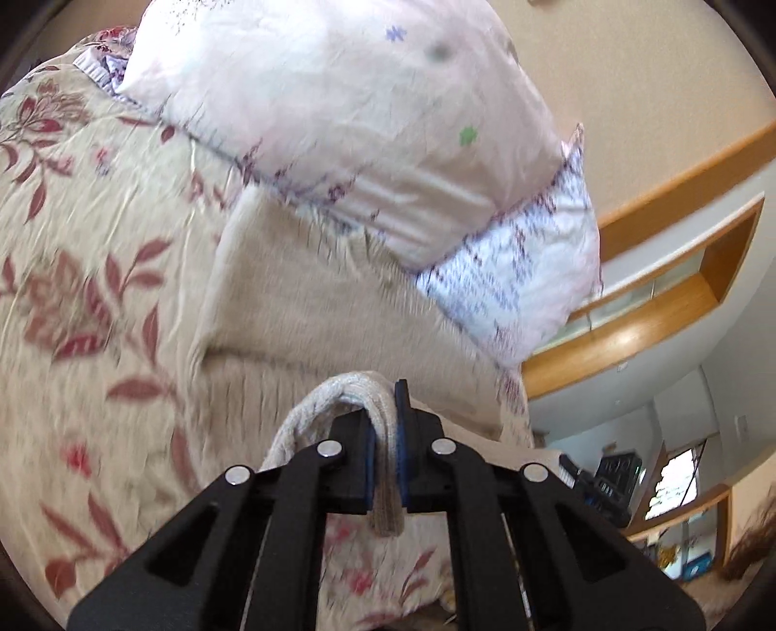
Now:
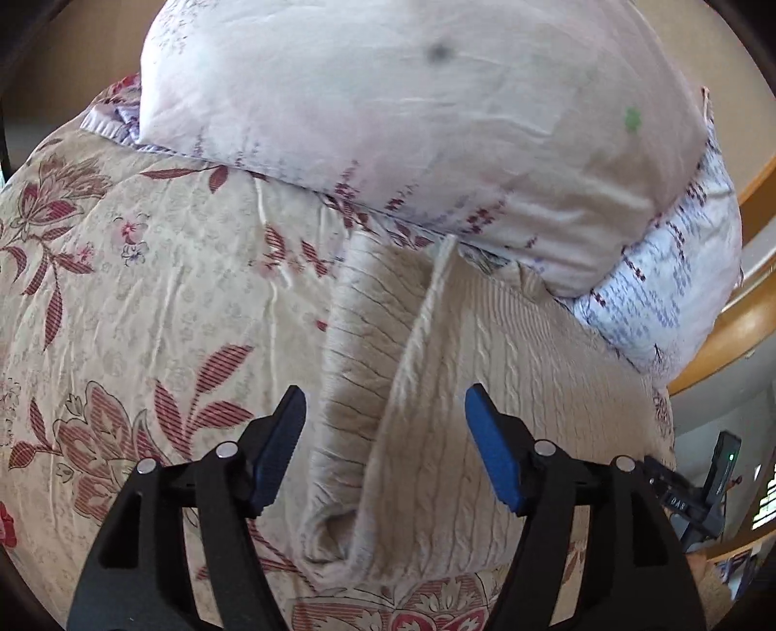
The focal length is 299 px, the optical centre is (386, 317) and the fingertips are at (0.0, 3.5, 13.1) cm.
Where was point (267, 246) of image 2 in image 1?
[192, 185]
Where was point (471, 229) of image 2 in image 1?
[330, 199]
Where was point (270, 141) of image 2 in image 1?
[212, 115]
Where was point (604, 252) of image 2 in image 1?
[435, 231]
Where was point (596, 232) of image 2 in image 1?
[428, 214]
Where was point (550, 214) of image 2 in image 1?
[389, 195]
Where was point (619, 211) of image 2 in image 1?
[451, 201]
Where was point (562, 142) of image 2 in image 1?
[402, 145]
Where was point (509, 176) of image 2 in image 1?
[359, 163]
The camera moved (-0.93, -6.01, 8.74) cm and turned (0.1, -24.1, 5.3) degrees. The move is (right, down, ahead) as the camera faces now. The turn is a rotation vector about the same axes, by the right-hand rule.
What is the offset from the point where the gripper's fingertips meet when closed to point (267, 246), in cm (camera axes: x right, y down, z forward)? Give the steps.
Same point in image 1: (192, 185)
Lens distortion: too large to triangulate
Estimated depth ≈ 17.0 cm
Right of the camera ≈ -7.3 cm
Down from the camera ≈ -4.4 cm
Offset = (right, down, depth) - fingertips = (-7.3, -4.4, 17.0) - (0.0, 3.5, 13.1) = (-7.3, -7.9, 3.9) cm
Would the fingertips close on that exact spot? no
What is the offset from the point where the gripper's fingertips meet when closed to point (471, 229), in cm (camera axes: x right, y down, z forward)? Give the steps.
Same point in image 1: (330, 199)
Lens distortion: too large to triangulate
Estimated depth ≈ 22.0 cm
Right of the camera ≈ 6.7 cm
Down from the camera ≈ -6.9 cm
Offset = (right, down, depth) - fingertips = (6.7, -6.9, 22.0) - (0.0, 3.5, 13.1) = (6.7, -10.4, 8.9) cm
Would the fingertips close on that exact spot? no
